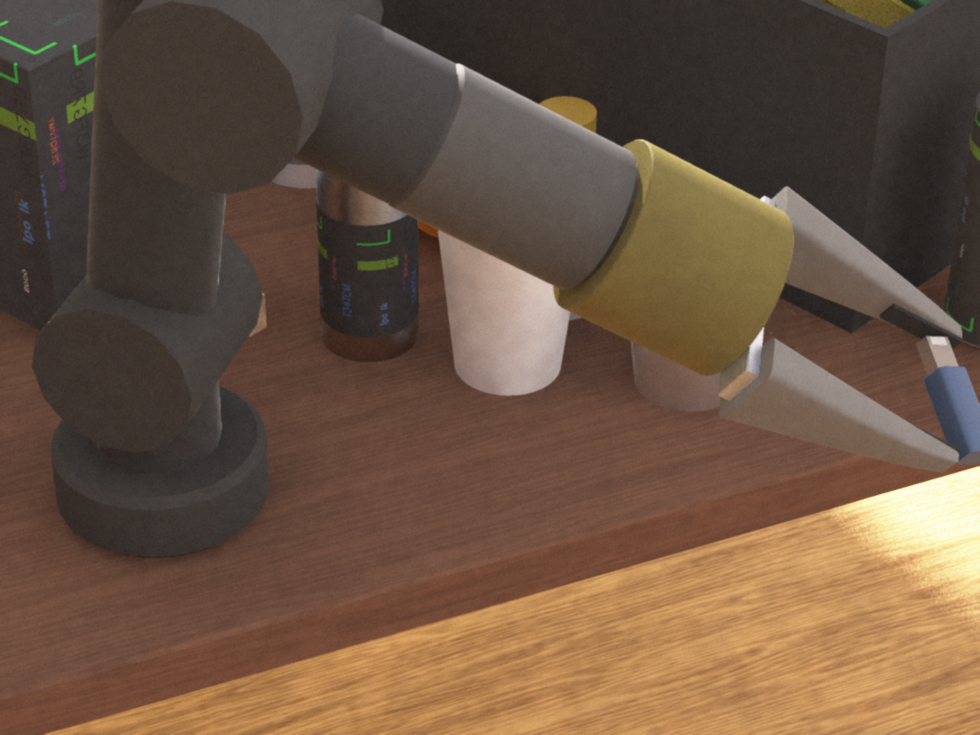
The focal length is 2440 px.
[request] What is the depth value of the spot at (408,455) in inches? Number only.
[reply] 45.5
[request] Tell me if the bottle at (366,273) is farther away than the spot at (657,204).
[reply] yes
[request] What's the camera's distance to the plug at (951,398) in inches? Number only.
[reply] 37.6
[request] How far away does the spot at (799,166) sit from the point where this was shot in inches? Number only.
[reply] 47.8
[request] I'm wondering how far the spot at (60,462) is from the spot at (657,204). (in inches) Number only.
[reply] 13.6
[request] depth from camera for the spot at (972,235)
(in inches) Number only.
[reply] 47.1
